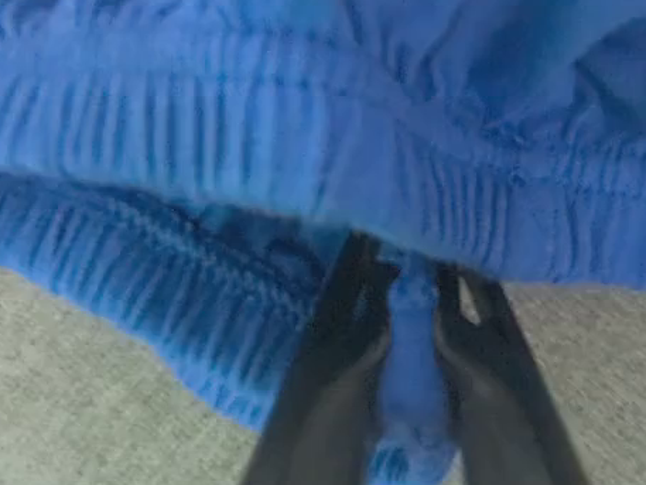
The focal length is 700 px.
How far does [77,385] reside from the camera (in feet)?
0.523

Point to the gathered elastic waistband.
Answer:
[330,154]

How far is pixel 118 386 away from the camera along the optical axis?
0.514 feet

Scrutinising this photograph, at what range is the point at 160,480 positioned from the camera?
15.4cm

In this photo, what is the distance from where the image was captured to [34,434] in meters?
0.162

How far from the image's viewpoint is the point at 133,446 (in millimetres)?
156

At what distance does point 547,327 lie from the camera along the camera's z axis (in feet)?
0.435
